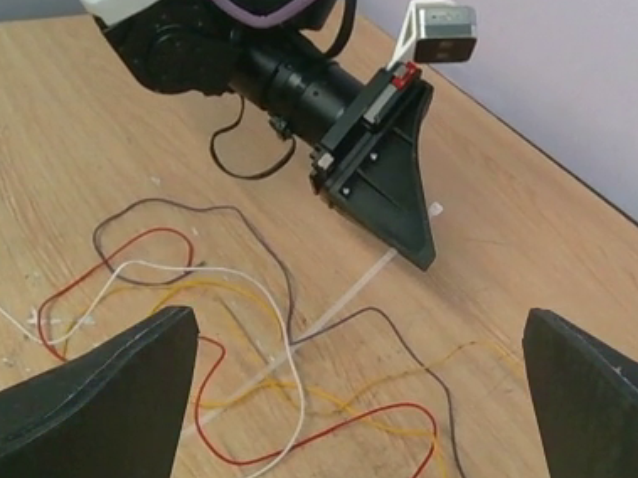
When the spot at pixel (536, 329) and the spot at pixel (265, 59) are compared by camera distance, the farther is the spot at pixel (265, 59).
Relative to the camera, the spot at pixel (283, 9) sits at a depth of 41.3 cm.
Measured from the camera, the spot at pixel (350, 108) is 42.1 cm away.
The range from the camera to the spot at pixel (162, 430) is 12.9 cm.
